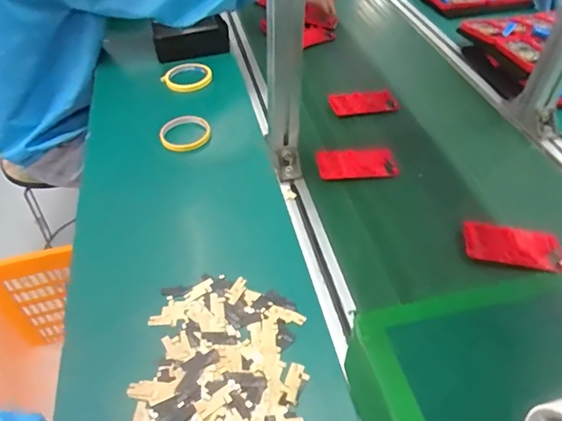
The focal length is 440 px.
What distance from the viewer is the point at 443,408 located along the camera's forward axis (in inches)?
13.73

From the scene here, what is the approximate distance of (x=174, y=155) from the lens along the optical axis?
0.79 meters

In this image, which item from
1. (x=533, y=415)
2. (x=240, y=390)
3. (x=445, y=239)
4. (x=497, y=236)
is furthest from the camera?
(x=445, y=239)

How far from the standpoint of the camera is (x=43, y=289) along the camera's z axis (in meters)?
1.07

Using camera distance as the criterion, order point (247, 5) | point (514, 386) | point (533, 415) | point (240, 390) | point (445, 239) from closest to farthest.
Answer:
point (533, 415), point (514, 386), point (240, 390), point (445, 239), point (247, 5)

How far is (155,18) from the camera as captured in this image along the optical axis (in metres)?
0.88

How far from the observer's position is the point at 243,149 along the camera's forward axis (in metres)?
0.84

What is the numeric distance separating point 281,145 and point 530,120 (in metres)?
0.43

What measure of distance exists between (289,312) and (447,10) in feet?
3.04

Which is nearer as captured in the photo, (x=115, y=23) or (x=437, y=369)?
(x=437, y=369)

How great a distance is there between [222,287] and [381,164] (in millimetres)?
317

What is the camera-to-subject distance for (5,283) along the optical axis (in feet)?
3.26

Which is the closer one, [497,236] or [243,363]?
[243,363]

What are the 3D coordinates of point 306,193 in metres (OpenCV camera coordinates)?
(0.038, -0.025, 0.642)

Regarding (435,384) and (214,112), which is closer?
(435,384)

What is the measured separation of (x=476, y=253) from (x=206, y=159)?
19.31 inches

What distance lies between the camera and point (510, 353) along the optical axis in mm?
381

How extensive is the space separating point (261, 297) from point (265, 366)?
0.286ft

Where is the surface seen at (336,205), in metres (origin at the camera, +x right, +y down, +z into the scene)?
(0.084, -0.007, 0.673)

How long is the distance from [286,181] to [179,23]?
45.1 centimetres

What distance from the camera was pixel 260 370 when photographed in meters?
0.47

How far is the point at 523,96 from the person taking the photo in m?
0.75

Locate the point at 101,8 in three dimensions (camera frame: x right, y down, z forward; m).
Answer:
(-0.355, -0.398, 0.854)
